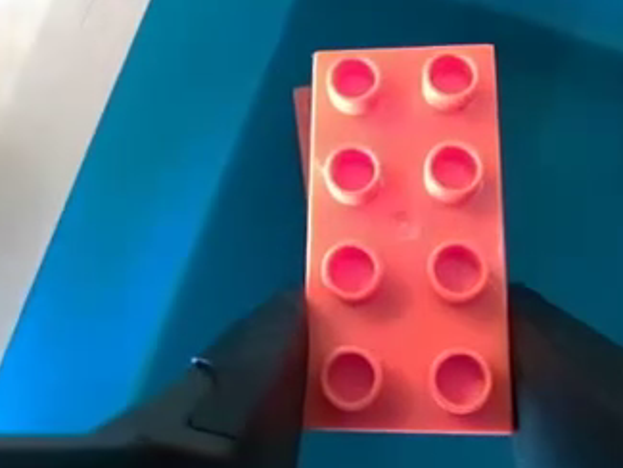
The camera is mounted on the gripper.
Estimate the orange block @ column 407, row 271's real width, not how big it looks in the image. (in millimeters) 31 millimeters.
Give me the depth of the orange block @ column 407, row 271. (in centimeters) 9.8 centimeters.
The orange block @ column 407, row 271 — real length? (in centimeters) 6.2 centimeters.
